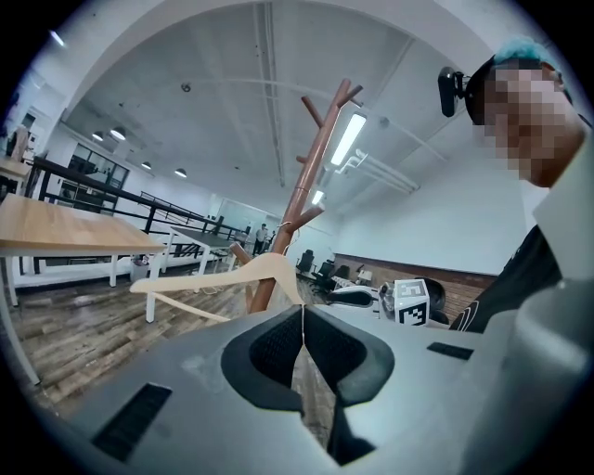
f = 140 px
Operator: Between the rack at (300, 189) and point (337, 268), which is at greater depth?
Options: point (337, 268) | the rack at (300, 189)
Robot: point (337, 268)
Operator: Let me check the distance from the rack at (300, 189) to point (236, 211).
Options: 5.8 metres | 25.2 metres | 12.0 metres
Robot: 5.8 metres
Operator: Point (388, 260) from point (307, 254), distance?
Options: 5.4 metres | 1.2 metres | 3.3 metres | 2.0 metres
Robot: 3.3 metres
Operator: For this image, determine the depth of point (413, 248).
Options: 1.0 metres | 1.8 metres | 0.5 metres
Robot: 1.8 metres
